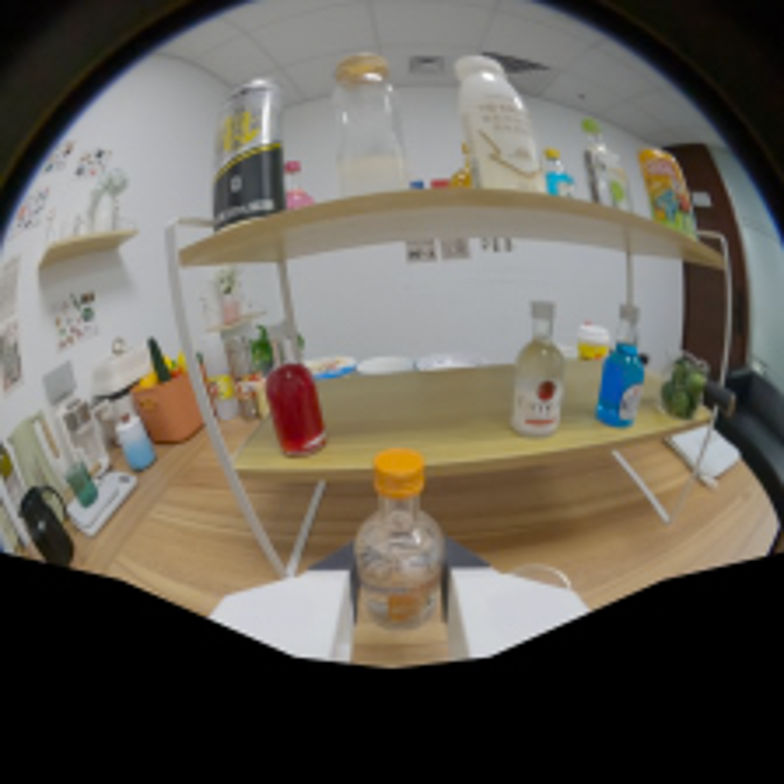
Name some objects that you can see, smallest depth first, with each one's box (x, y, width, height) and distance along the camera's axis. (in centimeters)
1. glass milk bottle: [511, 301, 53, 137]; 19.0 cm
2. blue liquid bottle: [595, 304, 49, 123]; 19.1 cm
3. red liquid bottle: [266, 340, 60, 115]; 20.7 cm
4. blue liquid bottle: [542, 147, 32, 49]; 21.7 cm
5. two-tier wooden shelf: [172, 189, 556, 381]; 25.1 cm
6. brown storage box: [133, 374, 70, 70]; 55.1 cm
7. white bottle: [203, 332, 35, 88]; 64.8 cm

